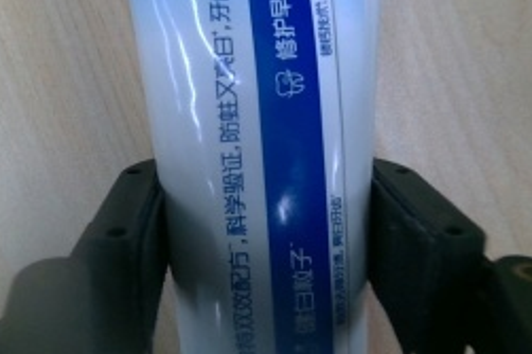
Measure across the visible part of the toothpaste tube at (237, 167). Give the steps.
Physical size: about 3.6 cm
Edges: (155, 167), (371, 167)
Size in the image = 371 - 155 = 216 px
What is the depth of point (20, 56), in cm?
10.2
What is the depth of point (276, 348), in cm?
7.3
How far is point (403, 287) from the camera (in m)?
0.073
